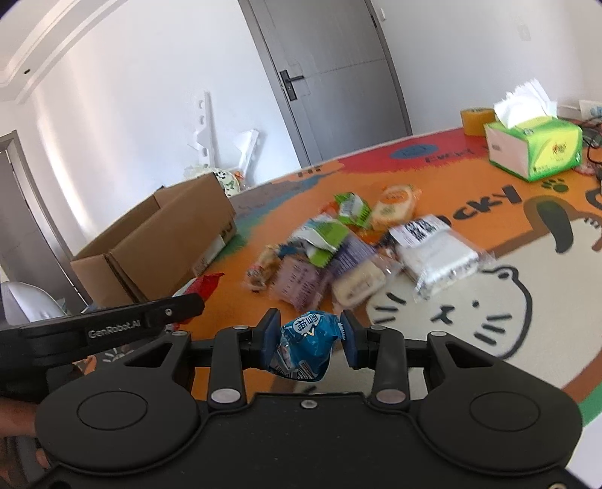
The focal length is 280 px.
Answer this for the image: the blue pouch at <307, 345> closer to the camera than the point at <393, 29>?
yes
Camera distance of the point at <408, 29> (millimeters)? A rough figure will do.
1149mm, roughly.
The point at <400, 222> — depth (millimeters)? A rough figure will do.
Approximately 253mm.
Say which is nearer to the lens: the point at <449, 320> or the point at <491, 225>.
Closer: the point at <449, 320>
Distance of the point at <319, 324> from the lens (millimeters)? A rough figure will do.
Roughly 123mm.
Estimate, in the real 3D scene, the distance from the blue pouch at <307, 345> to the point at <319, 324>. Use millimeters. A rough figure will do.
The distance is about 11mm.
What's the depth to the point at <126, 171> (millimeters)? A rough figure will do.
1868mm or so.
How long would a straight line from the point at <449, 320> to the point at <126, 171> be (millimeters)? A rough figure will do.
They're about 2415mm apart.
